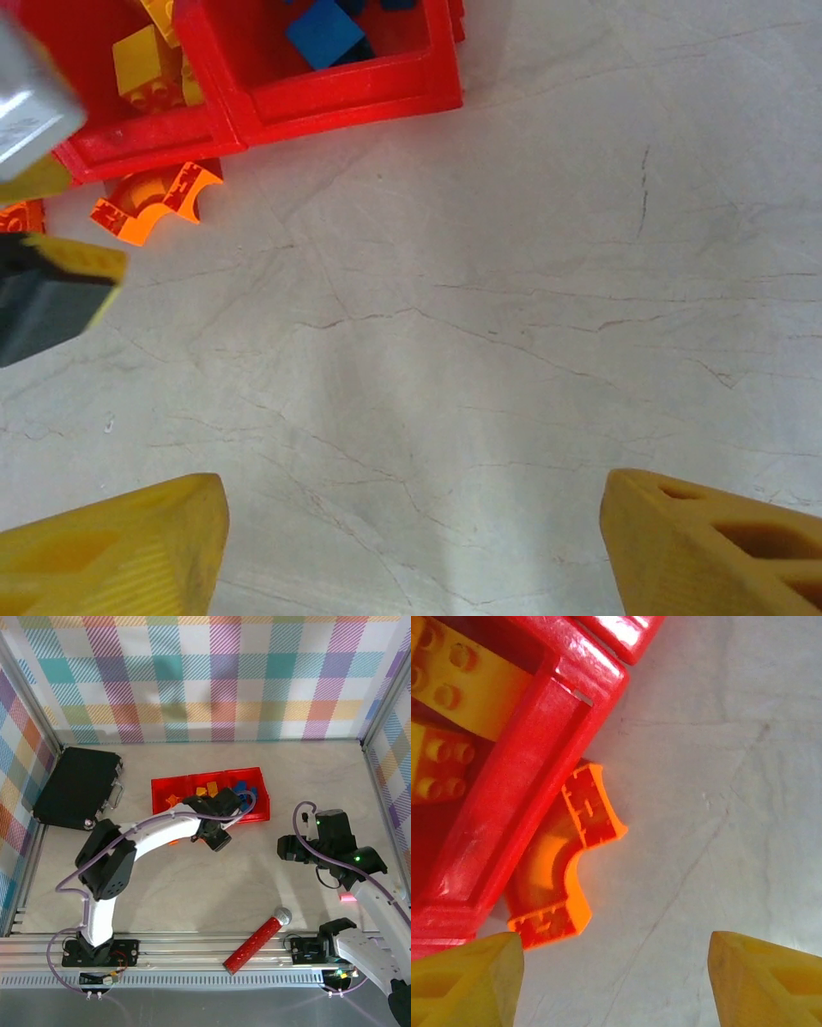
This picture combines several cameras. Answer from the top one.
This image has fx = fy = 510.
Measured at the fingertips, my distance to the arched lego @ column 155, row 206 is 0.28 meters.
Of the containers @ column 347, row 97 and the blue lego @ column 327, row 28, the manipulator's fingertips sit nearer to the containers.
